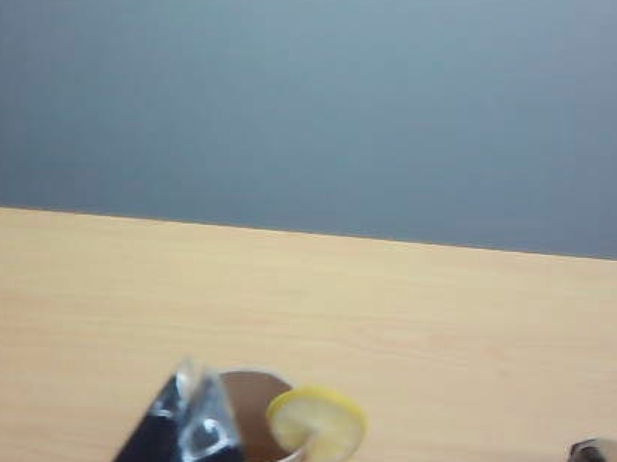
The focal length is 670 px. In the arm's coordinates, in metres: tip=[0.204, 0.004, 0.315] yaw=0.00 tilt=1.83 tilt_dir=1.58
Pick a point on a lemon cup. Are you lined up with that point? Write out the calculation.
Lemon cup: at (264, 438)
Where the gripper would land if it went straight down: below the picture
Gap right in the picture ≈ 0.023 m
Gap up in the picture ≈ 0.272 m
Picture right, in the arm's axes = (cos(yaw), sin(yaw)) = (cos(0.00), sin(0.00)) = (1.000, 0.000)
Picture up, in the arm's axes = (-sin(yaw), cos(yaw)) = (0.000, 1.000)
Move = gap right · picture right + gap up · picture up = 0.023 · (1.000, 0.000) + 0.272 · (0.000, 1.000) = (0.023, 0.272) m
New position = tip + move = (0.204, 0.004) + (0.023, 0.272) = (0.227, 0.276) m
Length of the move = √(0.023² + 0.272²) = 0.273 m
Lined up (within 0.02 m)? 0.273 ≥ 0.02, so no
